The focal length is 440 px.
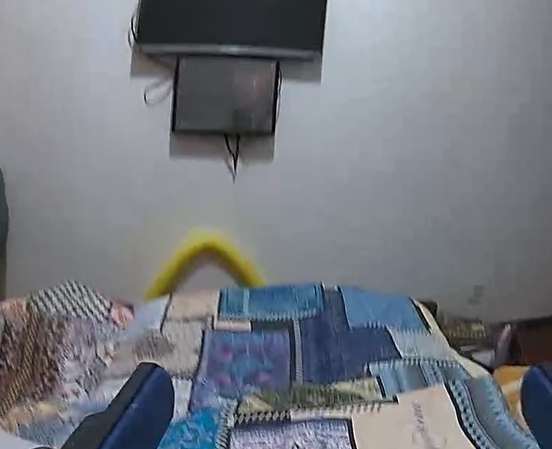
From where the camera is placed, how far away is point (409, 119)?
174.2 centimetres

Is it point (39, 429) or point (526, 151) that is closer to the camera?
point (39, 429)

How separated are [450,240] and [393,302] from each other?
0.98 m

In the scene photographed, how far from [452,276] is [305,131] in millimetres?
957

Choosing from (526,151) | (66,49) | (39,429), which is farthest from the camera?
(526,151)

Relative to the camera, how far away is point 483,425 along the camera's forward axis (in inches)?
20.94

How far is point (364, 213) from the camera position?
70.88 inches

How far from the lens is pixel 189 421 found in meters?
0.58

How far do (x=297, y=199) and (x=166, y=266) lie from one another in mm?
594

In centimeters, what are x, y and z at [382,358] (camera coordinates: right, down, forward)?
(19.8, 25.5, 78.9)

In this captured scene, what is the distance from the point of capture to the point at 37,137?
1570 mm

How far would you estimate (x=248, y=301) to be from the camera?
104.5 cm

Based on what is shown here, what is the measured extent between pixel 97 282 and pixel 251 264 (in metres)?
0.65

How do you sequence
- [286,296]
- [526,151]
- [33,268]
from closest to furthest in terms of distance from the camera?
[286,296], [33,268], [526,151]

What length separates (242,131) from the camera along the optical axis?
63.05 inches

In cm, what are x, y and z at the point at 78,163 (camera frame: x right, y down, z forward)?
(-79.1, -24.4, 161.5)

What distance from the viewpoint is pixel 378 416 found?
0.56 metres

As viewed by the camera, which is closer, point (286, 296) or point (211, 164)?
point (286, 296)

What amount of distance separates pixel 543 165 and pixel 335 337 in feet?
5.33

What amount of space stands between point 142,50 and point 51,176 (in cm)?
60.7

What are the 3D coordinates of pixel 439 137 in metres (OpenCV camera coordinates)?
(0.694, -0.382, 1.772)

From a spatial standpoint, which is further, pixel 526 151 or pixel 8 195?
pixel 526 151

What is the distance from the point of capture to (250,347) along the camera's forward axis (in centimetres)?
90.7
